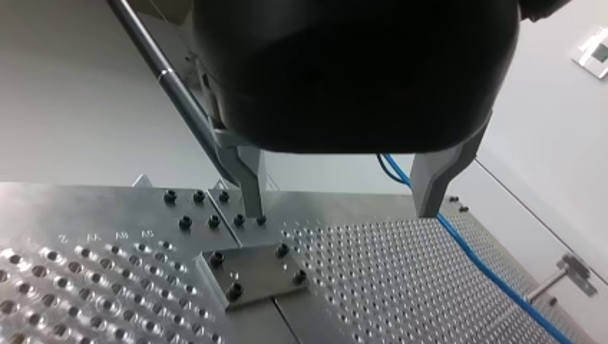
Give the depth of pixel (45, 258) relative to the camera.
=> Looks like 25.8 centimeters.
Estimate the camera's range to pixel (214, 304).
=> Close to 31.3 centimeters.
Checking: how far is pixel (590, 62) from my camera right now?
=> It's 130.3 centimeters away.
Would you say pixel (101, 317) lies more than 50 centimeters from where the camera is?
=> No.
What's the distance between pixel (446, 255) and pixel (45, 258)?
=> They're about 56.3 centimeters apart.
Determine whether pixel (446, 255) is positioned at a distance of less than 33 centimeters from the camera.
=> No.
